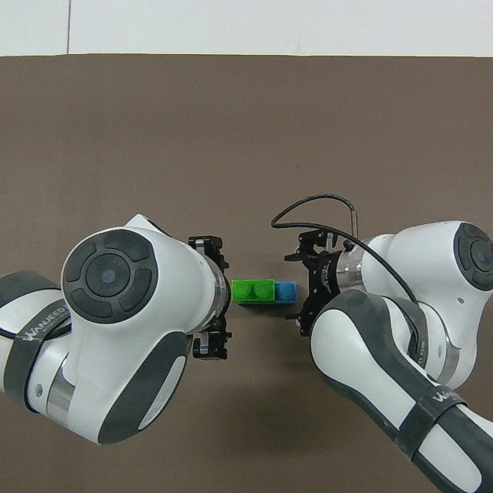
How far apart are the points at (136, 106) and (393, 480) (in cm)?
72.7
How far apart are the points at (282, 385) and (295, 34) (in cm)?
58.6
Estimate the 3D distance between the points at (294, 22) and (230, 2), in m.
0.115
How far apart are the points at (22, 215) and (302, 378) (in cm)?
52.5
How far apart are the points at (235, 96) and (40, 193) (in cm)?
35.7
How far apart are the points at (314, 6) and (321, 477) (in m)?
0.776
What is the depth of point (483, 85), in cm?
89.1
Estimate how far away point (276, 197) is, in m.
0.878
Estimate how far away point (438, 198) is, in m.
0.877
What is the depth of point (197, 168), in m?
0.881
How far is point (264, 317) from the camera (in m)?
0.850
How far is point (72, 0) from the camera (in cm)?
91.6
